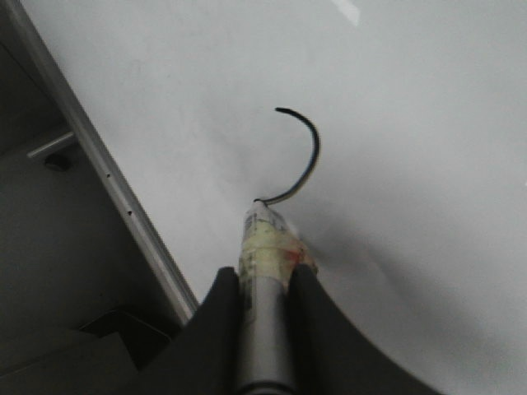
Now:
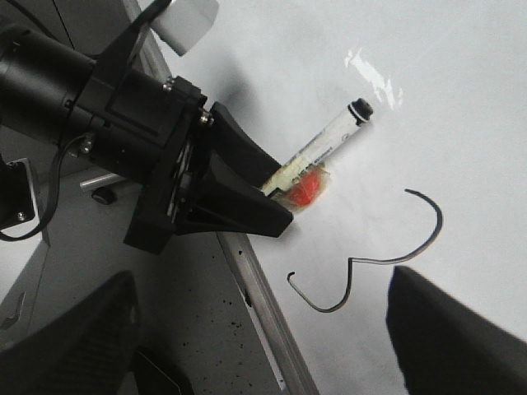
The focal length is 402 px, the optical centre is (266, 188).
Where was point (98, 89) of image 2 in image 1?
moved
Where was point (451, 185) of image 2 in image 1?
[324, 95]
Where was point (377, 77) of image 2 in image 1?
out of view
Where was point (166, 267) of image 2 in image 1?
hidden
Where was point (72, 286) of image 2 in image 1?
[45, 259]
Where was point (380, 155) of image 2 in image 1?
[246, 71]
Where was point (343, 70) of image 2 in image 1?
out of view
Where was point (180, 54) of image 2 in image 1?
moved
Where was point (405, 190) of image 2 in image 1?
[277, 111]
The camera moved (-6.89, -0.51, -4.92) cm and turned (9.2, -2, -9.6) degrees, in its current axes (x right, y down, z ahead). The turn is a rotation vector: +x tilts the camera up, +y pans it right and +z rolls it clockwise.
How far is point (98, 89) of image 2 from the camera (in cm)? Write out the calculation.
In image 1: it moved, so can't triangulate
Depth by eye ≈ 20.8 cm
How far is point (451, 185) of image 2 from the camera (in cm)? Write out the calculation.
In image 1: (324, 95)
Lens distortion: small
Without the rotation = (324, 95) rotated by (-9.2, 2, 9.6) degrees = (346, 172)
Shift in x = 346 − 451 = -105 px
Pixels from centre = 346 − 266 = 80 px
Depth = (focal length × move right − pixels from centre × move ahead) / shift = (402 × (-6.89) − 80 × (-4.92)) / (-105) = (-2769.78 − (-393.6)) / (-105) = -2376.18 / (-105) = 22.6 cm
